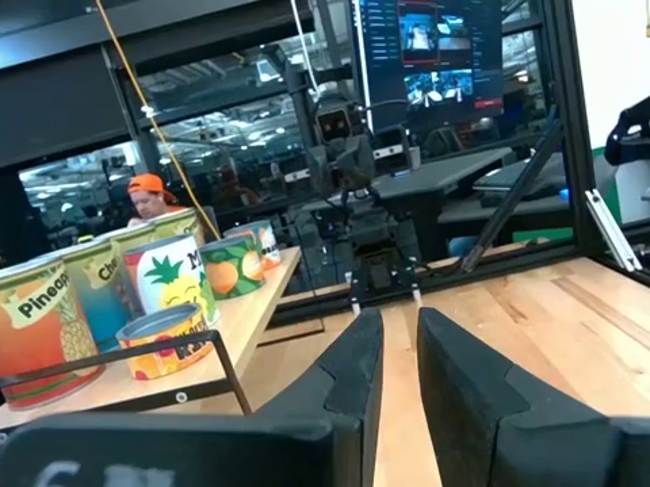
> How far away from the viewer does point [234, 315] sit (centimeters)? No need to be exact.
42 centimeters
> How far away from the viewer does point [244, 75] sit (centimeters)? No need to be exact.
289 centimeters
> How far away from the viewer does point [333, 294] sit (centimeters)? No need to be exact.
83 centimeters
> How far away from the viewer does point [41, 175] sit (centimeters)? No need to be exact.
300 centimeters
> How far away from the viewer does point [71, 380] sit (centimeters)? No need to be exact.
34 centimeters
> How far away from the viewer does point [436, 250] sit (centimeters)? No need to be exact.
113 centimeters
